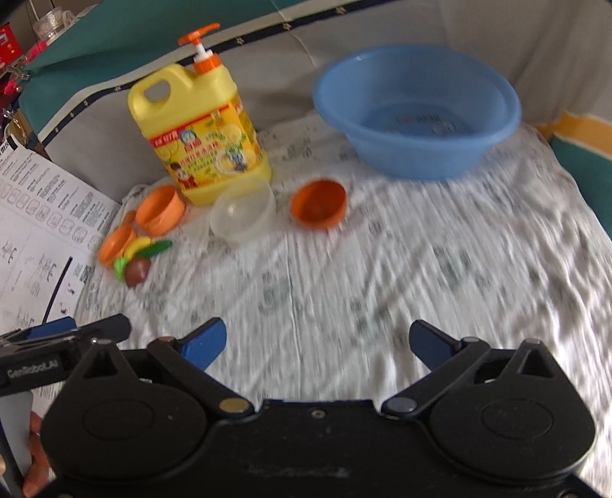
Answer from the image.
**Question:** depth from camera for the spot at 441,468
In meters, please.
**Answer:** approx. 0.036m

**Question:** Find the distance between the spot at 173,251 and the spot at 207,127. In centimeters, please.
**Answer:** approx. 18.9cm

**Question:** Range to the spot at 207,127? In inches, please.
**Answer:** approx. 12.7in

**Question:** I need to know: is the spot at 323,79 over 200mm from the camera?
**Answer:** yes

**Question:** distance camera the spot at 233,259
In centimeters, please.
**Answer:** approx. 34.9cm

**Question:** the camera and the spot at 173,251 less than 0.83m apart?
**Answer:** yes

